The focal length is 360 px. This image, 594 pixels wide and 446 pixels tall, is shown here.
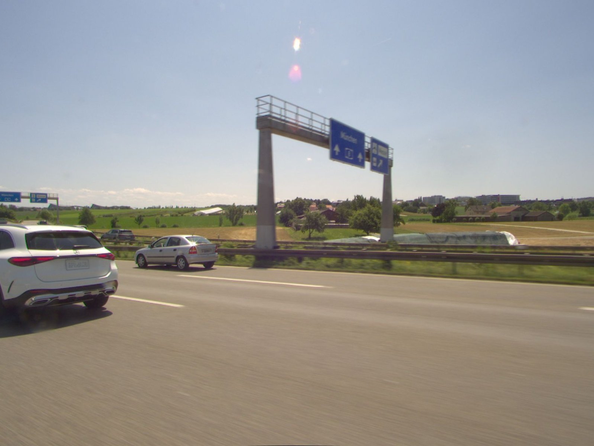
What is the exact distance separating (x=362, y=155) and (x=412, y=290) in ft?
60.4

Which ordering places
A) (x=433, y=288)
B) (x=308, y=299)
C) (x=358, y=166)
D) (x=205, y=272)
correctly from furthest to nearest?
(x=358, y=166) → (x=205, y=272) → (x=433, y=288) → (x=308, y=299)

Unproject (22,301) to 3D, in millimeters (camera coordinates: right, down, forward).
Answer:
(-4075, 1116, 5343)

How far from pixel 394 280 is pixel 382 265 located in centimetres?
247

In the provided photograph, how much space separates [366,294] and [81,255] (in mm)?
6324

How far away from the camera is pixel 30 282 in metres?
5.16

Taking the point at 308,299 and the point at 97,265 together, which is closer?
the point at 97,265

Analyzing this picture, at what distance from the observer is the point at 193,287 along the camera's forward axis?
10384mm

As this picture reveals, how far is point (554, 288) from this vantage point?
9999 millimetres

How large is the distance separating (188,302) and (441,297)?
5879 millimetres

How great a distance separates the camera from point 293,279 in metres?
12.1

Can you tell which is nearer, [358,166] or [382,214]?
[358,166]

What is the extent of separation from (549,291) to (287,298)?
22.8 feet

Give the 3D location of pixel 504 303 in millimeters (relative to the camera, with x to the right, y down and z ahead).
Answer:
(4468, 1662, 7879)

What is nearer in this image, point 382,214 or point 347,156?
point 347,156

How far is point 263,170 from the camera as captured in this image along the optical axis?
18.9 metres

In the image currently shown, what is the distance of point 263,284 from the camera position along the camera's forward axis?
10861 mm

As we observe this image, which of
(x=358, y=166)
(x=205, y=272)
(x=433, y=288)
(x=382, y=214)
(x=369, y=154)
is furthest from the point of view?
(x=382, y=214)

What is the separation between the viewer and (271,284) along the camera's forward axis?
10.9 metres

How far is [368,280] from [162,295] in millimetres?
6423

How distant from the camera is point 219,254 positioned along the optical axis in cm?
1462

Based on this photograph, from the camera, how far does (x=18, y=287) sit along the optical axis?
5475 millimetres

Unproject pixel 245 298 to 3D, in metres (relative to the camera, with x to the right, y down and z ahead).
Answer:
(-1.19, 1.69, 8.47)
